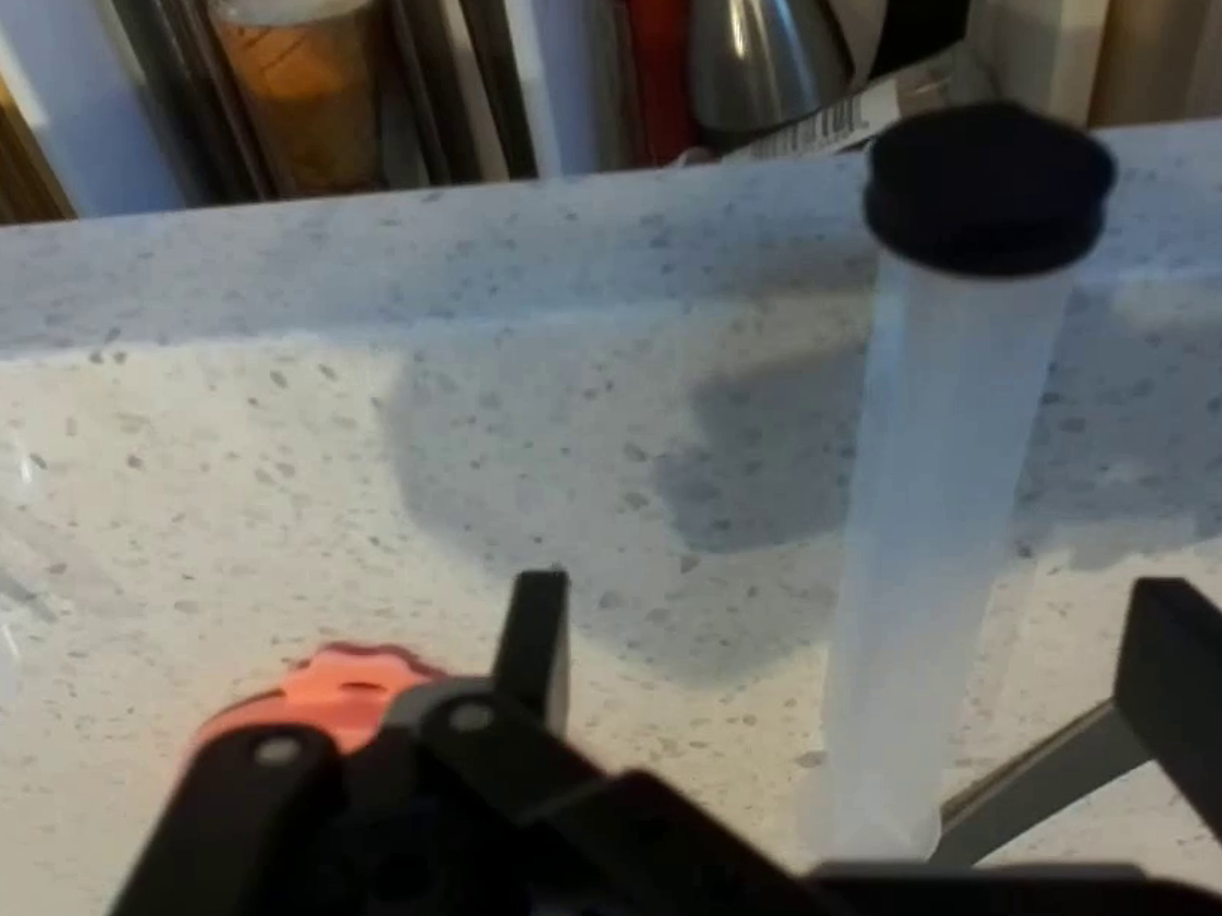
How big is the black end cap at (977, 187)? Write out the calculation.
Actual size ~ 2.6 cm
Opposite edges: (870, 176), (1105, 201)
Apparent size = sqrt((1105 - 870)**2 + (201 - 176)**2) = 236 px
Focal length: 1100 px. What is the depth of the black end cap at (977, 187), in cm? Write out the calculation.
Depth = focal length * actual size / apparent size = 1100 * 2.6 / 236 = 12.1 cm
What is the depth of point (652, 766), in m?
0.246
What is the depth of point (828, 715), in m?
0.227
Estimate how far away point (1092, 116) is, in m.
0.253
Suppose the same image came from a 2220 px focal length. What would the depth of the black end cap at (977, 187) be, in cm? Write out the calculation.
Depth = focal length * actual size / apparent size = 2220 * 2.6 / 236 = 24.5 cm
